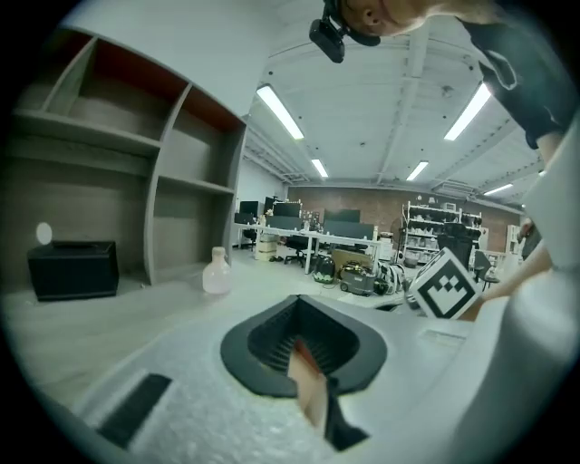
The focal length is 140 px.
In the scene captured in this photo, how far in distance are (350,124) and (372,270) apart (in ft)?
8.509

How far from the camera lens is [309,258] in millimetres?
2336

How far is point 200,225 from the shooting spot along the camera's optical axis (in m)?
0.449

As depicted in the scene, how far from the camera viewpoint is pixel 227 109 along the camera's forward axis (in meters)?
0.345

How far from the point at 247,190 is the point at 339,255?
3079 millimetres

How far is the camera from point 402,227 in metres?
3.681

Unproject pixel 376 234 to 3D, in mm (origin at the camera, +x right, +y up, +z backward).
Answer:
(1283, -65, -1890)

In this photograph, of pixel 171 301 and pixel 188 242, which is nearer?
pixel 171 301

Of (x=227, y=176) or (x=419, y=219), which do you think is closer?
(x=227, y=176)

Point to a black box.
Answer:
(72, 268)

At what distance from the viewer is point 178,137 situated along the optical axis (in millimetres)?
320

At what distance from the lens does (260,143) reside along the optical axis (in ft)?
9.418

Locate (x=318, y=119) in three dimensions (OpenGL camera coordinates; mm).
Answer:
(477, 2010, -2057)

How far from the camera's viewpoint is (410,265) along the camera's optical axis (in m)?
3.170

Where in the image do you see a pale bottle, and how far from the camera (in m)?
[216, 272], 0.284 m

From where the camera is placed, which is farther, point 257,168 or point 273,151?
point 257,168

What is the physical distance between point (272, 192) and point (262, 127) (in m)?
2.468

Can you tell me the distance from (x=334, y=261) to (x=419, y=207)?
3.456m

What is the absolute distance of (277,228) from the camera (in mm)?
2603
